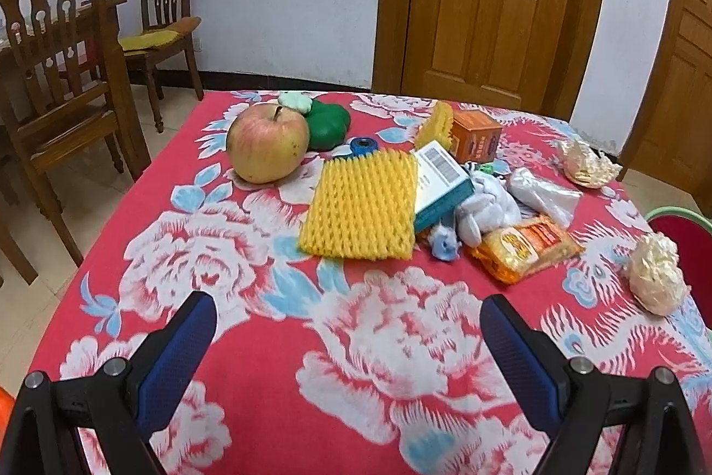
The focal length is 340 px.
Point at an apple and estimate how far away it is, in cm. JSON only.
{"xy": [267, 139], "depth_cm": 25.9}
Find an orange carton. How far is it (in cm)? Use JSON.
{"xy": [476, 131], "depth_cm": 31.1}
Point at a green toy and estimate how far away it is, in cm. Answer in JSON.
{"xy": [328, 121], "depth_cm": 34.6}
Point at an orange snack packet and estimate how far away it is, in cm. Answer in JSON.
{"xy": [516, 252], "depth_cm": 21.5}
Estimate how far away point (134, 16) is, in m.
1.64
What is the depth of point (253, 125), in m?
0.26
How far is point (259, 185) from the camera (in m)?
0.30
